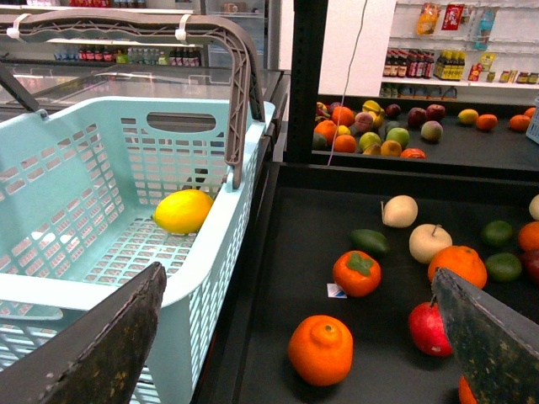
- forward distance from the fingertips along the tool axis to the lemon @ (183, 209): 0.336 metres.
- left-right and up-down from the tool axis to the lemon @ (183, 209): Left: 0.131 metres and down: 0.177 metres.
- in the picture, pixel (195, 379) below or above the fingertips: Below.
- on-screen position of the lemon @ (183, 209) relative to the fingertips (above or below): Above.
